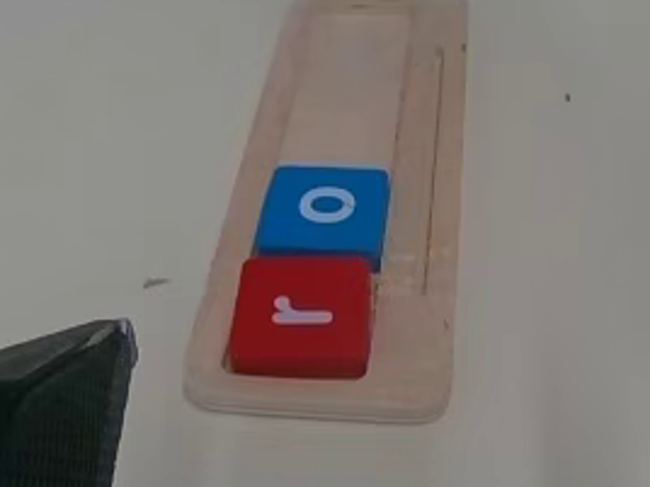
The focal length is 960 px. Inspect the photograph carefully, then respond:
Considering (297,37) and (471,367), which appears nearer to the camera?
(471,367)

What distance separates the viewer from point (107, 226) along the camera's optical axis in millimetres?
245

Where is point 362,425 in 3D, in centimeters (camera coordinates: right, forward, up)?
(0.8, 19.7, -3.8)

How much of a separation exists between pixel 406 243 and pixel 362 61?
0.080 meters

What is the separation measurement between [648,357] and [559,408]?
0.026 meters

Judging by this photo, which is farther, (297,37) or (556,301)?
(297,37)

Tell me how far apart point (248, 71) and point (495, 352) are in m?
0.127

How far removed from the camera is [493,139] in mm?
261

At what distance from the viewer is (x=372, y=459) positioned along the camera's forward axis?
0.628 ft

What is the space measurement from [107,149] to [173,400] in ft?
0.297

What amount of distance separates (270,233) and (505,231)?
0.058m

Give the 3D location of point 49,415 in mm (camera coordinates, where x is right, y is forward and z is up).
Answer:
(-23, 82, -15)

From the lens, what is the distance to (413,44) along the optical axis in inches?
11.46

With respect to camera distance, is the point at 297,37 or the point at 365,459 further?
the point at 297,37

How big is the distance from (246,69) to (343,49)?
0.030m

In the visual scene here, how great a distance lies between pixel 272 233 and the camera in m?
0.225

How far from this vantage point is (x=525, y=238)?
23.3cm

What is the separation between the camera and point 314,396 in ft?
0.649

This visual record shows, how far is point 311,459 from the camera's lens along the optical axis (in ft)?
0.632

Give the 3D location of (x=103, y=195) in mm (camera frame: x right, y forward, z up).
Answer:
(-58, 255, 13)

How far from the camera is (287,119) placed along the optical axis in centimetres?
26.8
